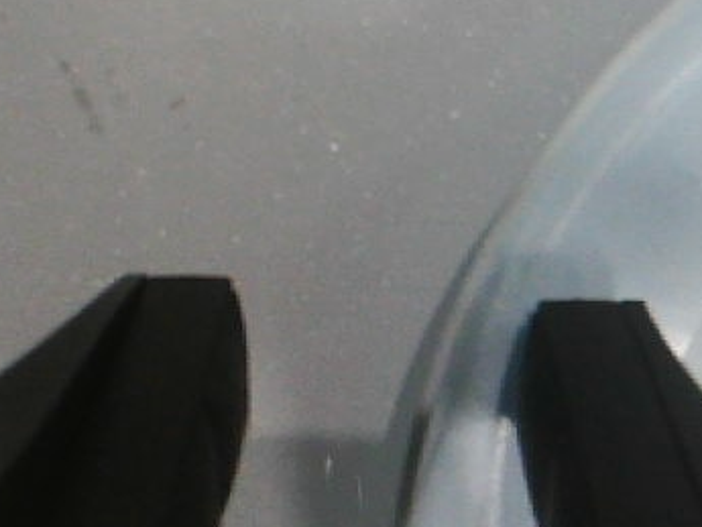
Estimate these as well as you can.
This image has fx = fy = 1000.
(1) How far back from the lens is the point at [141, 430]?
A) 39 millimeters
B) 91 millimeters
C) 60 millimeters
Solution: B
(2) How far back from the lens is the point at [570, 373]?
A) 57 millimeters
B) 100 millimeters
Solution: B
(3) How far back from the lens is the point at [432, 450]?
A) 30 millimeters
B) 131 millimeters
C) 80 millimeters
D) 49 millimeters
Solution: B
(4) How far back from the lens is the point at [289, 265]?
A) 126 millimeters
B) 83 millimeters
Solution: A
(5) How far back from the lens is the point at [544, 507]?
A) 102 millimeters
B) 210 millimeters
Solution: A
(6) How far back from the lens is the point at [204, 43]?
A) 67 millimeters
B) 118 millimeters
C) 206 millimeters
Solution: B
